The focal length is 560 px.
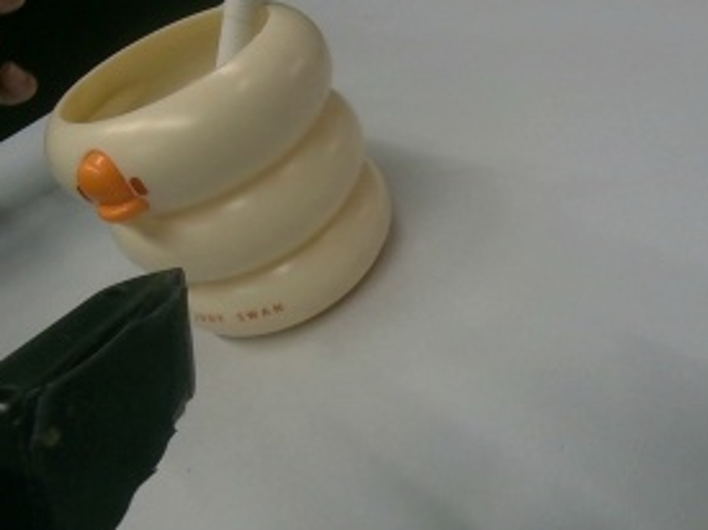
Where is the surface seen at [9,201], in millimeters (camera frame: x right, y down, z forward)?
(-247, -46, 426)

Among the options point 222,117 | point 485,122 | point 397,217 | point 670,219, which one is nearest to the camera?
point 222,117

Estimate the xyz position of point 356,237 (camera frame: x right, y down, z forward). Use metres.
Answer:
(0.002, -0.010, 0.207)

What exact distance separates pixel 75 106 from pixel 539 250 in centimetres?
17.2

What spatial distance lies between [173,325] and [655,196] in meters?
0.185

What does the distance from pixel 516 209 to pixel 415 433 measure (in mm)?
102

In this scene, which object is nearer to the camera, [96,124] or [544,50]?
[96,124]

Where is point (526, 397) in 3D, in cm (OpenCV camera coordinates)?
(5.2, 4.0, 16.5)

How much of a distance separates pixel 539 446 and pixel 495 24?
0.288 m

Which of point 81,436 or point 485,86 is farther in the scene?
point 485,86

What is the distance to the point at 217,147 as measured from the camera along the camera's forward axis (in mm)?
164

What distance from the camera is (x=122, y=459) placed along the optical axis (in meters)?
0.073

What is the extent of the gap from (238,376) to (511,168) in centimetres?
14.4

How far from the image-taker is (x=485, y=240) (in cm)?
21.8

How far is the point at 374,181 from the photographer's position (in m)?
0.222

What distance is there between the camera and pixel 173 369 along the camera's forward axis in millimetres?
83

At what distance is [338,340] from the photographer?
0.693ft

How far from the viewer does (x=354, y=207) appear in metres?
0.206

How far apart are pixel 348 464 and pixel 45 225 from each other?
11.56 inches

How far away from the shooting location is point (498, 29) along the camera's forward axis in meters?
0.343

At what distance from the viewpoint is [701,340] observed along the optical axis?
0.508 feet

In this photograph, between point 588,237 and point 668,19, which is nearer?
point 588,237

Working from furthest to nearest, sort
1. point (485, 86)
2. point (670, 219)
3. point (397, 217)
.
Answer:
point (485, 86) → point (397, 217) → point (670, 219)
